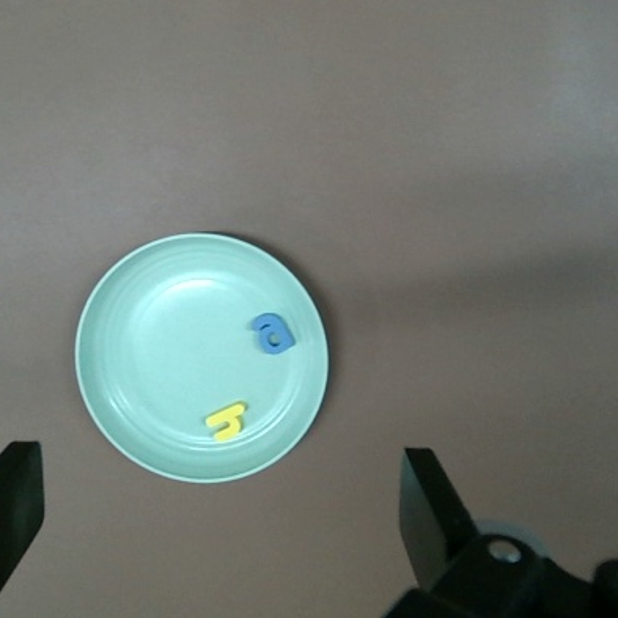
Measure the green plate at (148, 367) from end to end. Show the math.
Actual size ≈ 20.0 cm
Endpoints: (145, 246), (258, 471)
Size in the image = √((258 - 145)² + (471 - 246)²) = 252 px
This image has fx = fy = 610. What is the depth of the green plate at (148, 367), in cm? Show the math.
Depth = focal length × actual size / size in the image = 610 × 20.0 / 252 = 48.4 cm
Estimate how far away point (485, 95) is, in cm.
46.9
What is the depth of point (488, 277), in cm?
48.0
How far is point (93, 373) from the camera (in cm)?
49.5
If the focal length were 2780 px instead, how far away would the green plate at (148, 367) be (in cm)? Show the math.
Depth = focal length × actual size / size in the image = 2780 × 20.0 / 252 = 220.6 cm
